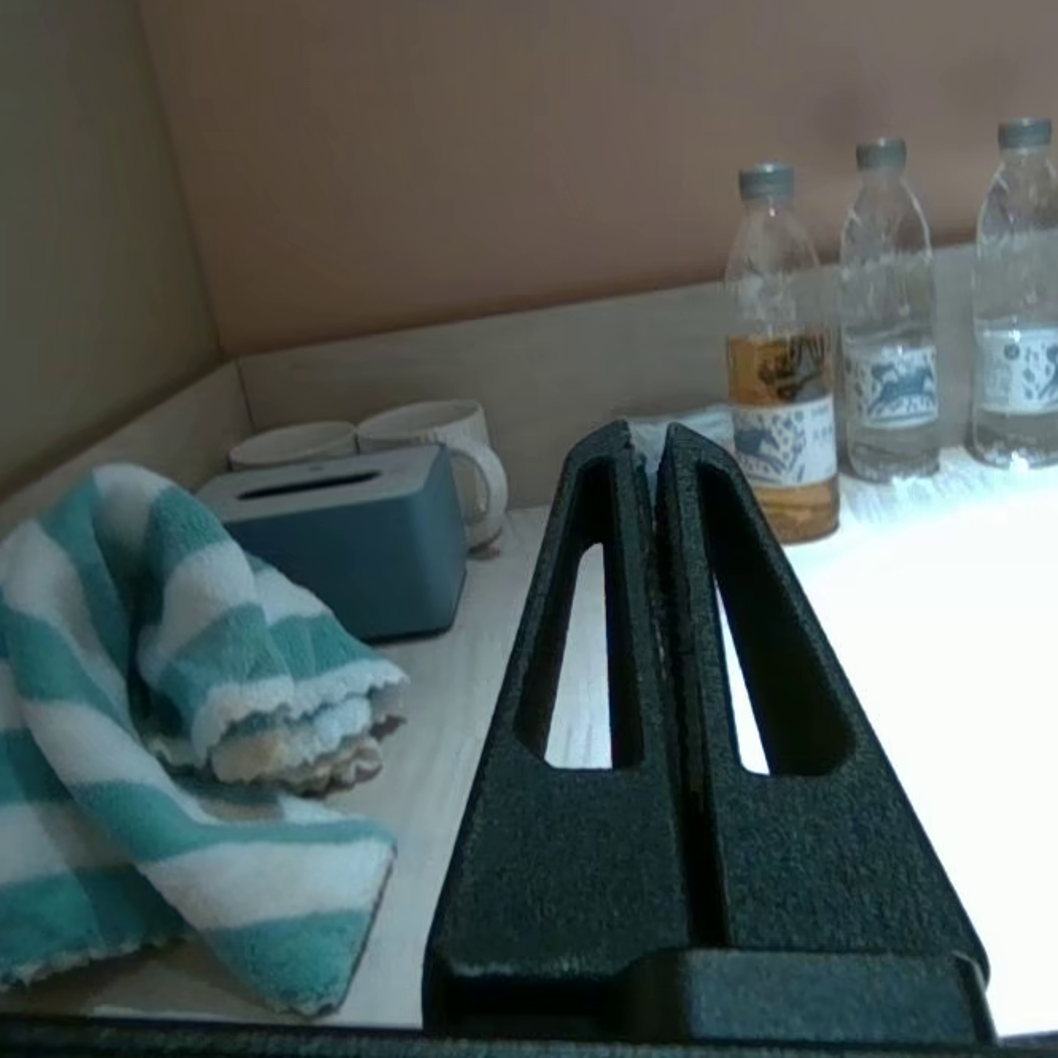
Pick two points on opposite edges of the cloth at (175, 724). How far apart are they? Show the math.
Physical size ≈ 16.9 cm
Edge pixels: (159, 942), (192, 496)
Apparent size = sqrt((192 - 159)^2 + (942 - 496)^2) = 447 px
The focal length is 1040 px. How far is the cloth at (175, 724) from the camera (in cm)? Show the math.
Depth = focal length * physical size / apparent size = 1040 * 16.9 / 447 = 39.3 cm
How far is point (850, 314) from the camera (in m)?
0.704
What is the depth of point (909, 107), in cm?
71.8
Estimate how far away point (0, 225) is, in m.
0.510
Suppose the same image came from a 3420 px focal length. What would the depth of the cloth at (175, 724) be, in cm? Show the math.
Depth = focal length * physical size / apparent size = 3420 * 16.9 / 447 = 129.3 cm
